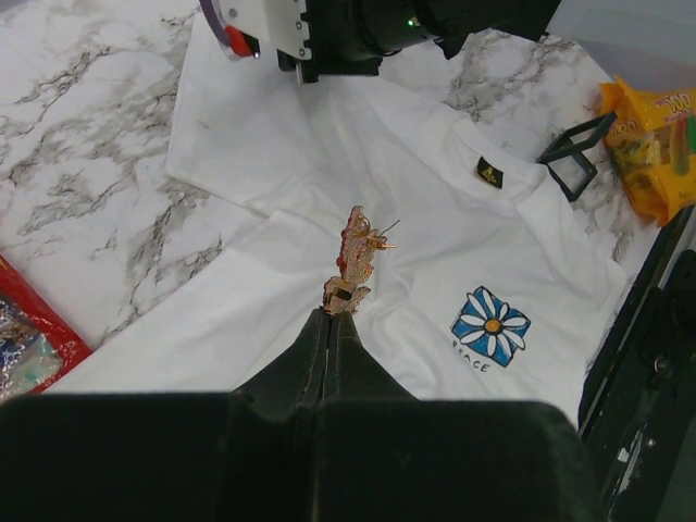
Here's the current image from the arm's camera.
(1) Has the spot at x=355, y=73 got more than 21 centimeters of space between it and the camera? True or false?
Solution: True.
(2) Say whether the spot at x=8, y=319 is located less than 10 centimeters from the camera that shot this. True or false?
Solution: False.
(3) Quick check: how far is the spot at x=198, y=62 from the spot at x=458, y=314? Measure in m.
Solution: Best guess: 0.384 meters.
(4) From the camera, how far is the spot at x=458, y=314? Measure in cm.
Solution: 47.1 centimeters, roughly.
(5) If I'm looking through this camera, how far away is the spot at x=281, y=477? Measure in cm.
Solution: That's 5.6 centimeters.
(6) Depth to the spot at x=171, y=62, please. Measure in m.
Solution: That's 0.431 meters.
